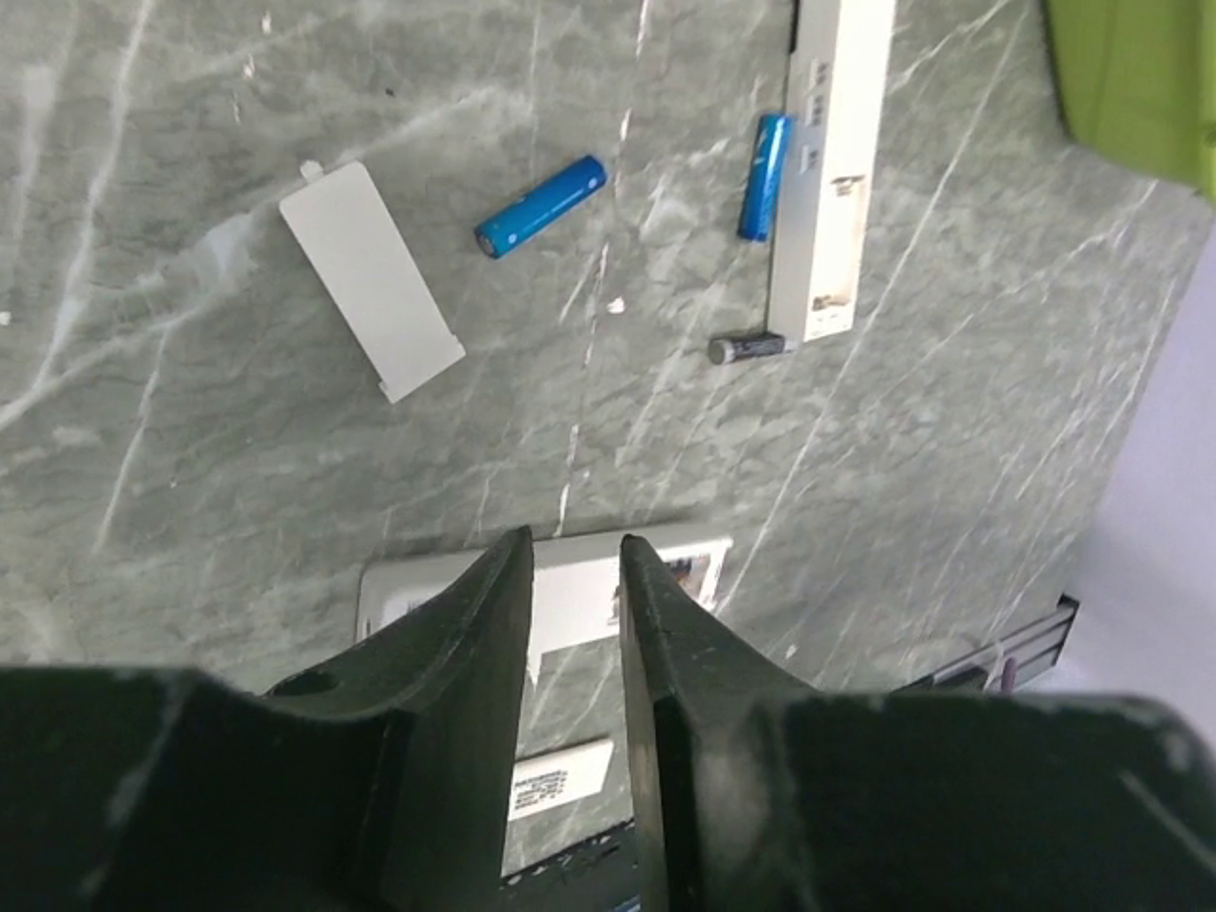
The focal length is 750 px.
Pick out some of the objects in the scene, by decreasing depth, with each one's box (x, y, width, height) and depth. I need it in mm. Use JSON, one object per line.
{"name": "green plastic container", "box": [1047, 0, 169, 201], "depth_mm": 321}
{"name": "white rectangular box", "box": [357, 524, 375, 158], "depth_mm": 258}
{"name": "blue battery", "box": [739, 114, 55, 127], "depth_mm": 258}
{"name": "white rectangular box", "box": [768, 0, 127, 342], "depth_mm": 245}
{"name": "blue battery", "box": [475, 156, 131, 102], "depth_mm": 207}
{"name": "white rectangular box", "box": [279, 162, 185, 241], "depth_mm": 187}

